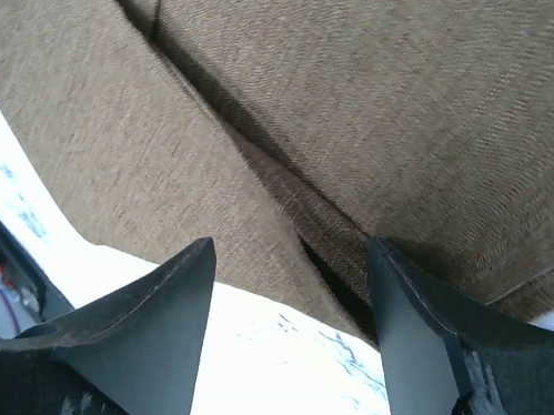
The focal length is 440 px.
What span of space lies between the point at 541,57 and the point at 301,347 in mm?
163

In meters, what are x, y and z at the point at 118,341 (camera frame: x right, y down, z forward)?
(-0.026, 0.022, 0.075)

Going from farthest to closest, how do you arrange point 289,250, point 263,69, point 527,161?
point 289,250 > point 263,69 > point 527,161

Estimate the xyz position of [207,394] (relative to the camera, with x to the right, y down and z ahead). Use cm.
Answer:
(-4.8, 12.9, 31.0)

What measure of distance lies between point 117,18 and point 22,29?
6.5cm

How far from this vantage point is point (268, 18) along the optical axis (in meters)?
0.134

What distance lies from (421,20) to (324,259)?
85mm

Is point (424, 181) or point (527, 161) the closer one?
point (527, 161)

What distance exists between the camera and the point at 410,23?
0.106 m

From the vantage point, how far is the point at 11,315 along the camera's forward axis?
0.592m

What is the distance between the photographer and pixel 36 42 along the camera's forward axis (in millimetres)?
207

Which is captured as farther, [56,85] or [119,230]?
[119,230]

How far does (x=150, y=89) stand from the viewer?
184 mm

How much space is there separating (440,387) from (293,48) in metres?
0.103

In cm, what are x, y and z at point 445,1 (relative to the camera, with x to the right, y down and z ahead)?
(4.0, -4.9, 9.8)

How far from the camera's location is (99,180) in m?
0.231

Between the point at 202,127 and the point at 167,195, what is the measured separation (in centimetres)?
4.6

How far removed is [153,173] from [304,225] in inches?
3.36

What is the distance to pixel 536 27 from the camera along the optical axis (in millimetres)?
88

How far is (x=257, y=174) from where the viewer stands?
0.530 ft

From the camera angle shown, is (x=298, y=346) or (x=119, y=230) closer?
(x=298, y=346)

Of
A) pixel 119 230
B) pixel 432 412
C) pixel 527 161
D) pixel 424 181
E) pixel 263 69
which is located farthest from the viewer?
pixel 119 230

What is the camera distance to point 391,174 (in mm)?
128
